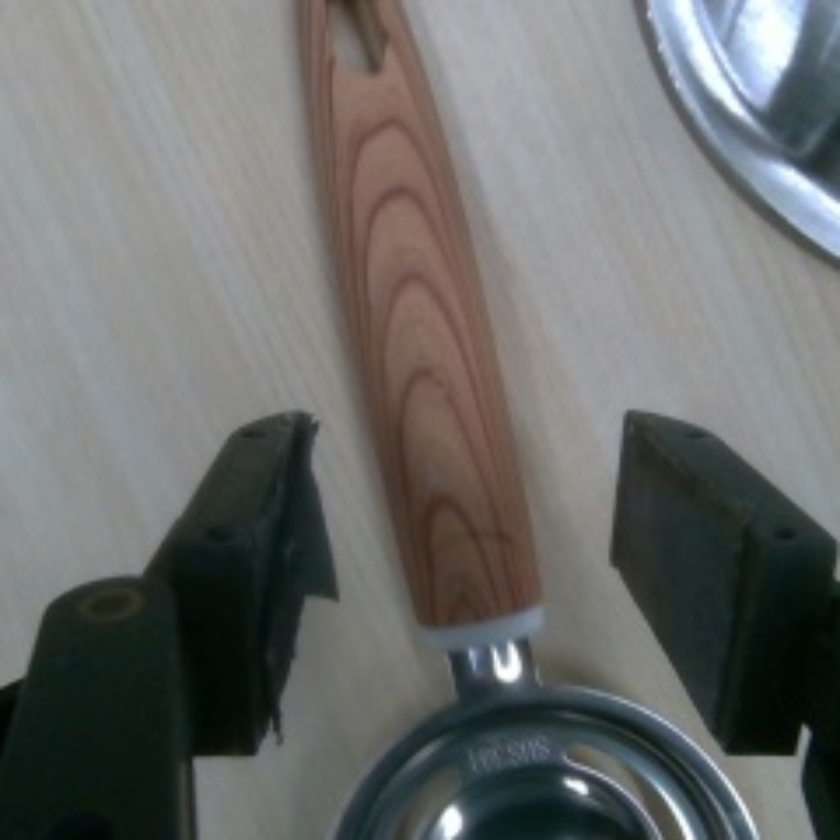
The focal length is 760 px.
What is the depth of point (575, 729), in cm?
12.7
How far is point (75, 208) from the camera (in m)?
0.14
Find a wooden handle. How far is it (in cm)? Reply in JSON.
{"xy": [393, 204], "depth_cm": 12.5}
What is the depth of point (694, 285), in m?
0.14
